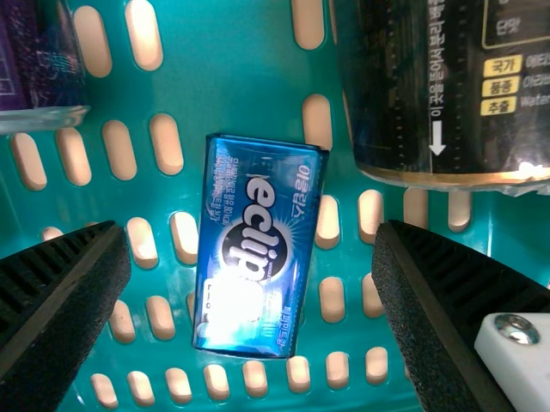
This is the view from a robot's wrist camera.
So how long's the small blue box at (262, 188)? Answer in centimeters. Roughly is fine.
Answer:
It's about 8 cm long.
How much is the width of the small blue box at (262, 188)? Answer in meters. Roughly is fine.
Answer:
0.04 m wide.
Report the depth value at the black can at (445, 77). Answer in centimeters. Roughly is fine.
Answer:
Somewhere near 6 cm.
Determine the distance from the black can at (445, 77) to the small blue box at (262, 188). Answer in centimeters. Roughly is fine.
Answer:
Around 6 cm.
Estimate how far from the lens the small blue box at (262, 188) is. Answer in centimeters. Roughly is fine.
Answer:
Roughly 11 cm from the viewpoint.
